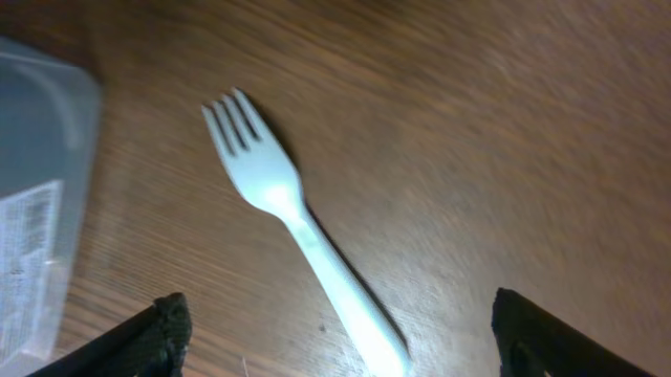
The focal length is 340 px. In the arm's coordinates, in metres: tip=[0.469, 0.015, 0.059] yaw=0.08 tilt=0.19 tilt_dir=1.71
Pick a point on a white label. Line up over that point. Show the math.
White label: pixel (28, 208)
Going straight down, the gripper lands at: (334, 227)
Offset right in the picture ≈ -0.109 m
Offset up in the picture ≈ 0.020 m
Picture right, in the arm's axes = (cos(yaw), sin(yaw)) = (cos(0.08), sin(0.08)) = (0.997, 0.080)
Picture up, in the arm's axes = (-sin(yaw), cos(yaw)) = (-0.080, 0.997)
Move = offset right × picture right + offset up × picture up = -0.109 × (0.997, 0.080) + 0.020 × (-0.080, 0.997) = (-0.110, 0.011) m
Goal = tip + move = (0.469, 0.015) + (-0.110, 0.011) = (0.359, 0.026) m
Distance to move = √((-0.110)² + 0.011²) = 0.111 m
Lined up already (within 0.02 m)? 0.111 ≥ 0.02, so no
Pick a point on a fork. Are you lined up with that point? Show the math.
Fork: pixel (259, 168)
Going straight down, the gripper lands at: (334, 227)
Offset right in the picture ≈ -0.032 m
Offset up in the picture ≈ 0.031 m
Picture right, in the arm's axes = (cos(yaw), sin(yaw)) = (cos(0.08), sin(0.08)) = (0.997, 0.080)
Picture up, in the arm's axes = (-sin(yaw), cos(yaw)) = (-0.080, 0.997)
Move = offset right × picture right + offset up × picture up = -0.032 × (0.997, 0.080) + 0.031 × (-0.080, 0.997) = (-0.034, 0.028) m
Goal = tip + move = (0.469, 0.015) + (-0.034, 0.028) = (0.435, 0.043) m
Distance to move = √((-0.034)² + 0.028²) = 0.044 m
Lined up (within 0.02 m)? 0.044 ≥ 0.02, so no
